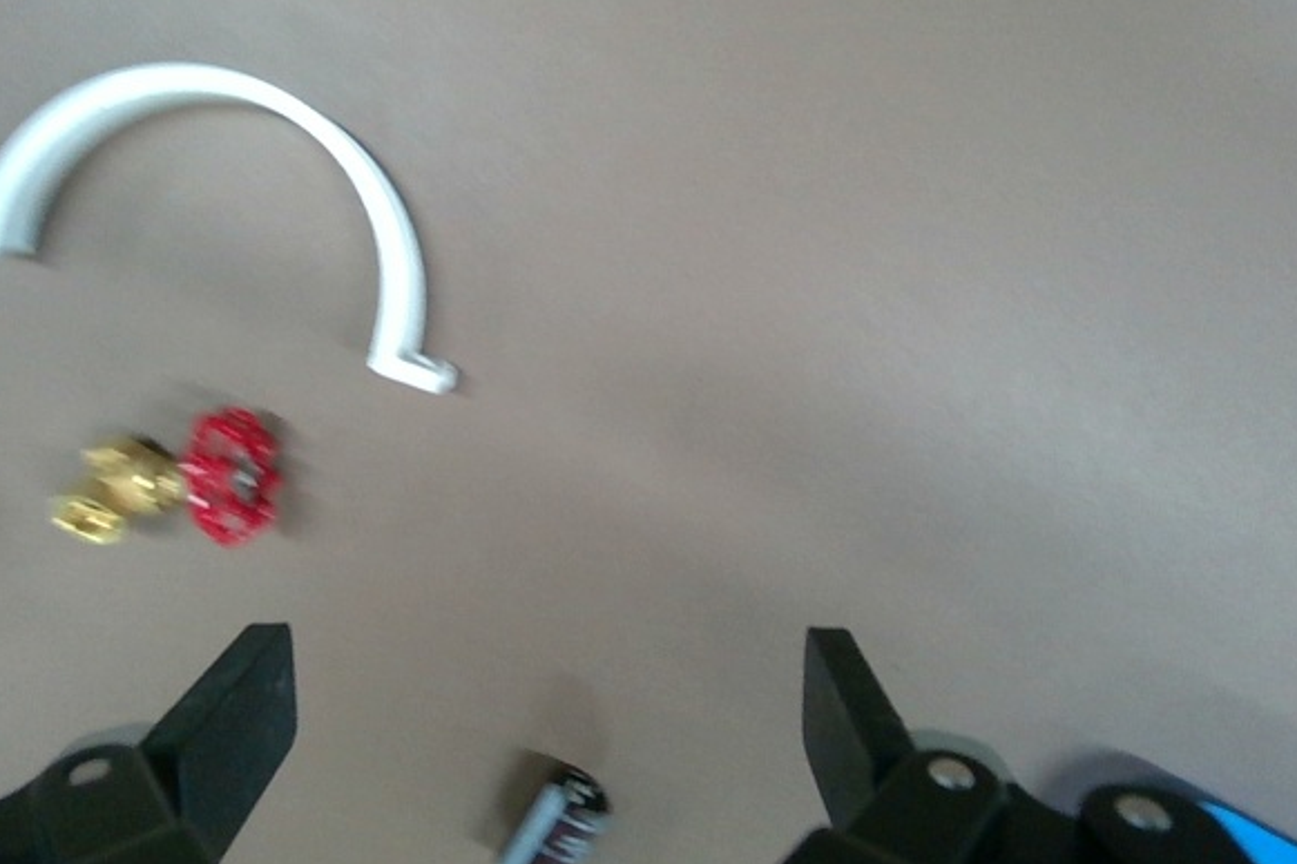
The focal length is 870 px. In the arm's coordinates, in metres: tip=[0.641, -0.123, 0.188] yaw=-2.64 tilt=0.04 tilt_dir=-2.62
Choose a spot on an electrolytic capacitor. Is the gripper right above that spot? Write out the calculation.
Electrolytic capacitor: at (568, 811)
Where the gripper would land: (562, 457)
Offset right in the picture ≈ -0.001 m
Offset up in the picture ≈ -0.140 m
Picture right, in the arm's axes = (cos(yaw), sin(yaw)) = (cos(-2.64), sin(-2.64)) = (-0.877, -0.481)
Picture up, in the arm's axes = (-sin(yaw), cos(yaw)) = (0.481, -0.877)
Move = offset right · picture right + offset up · picture up = -0.001 · (-0.877, -0.481) + (-0.140) · (0.481, -0.877) = (-0.066, 0.123) m
Target = tip + move = (0.641, -0.123) + (-0.066, 0.123) = (0.575, 0.000) m
Distance to move = √((-0.066)² + 0.123²) = 0.140 m
Lined up (within 0.02 m)? 0.140 ≥ 0.02, so no
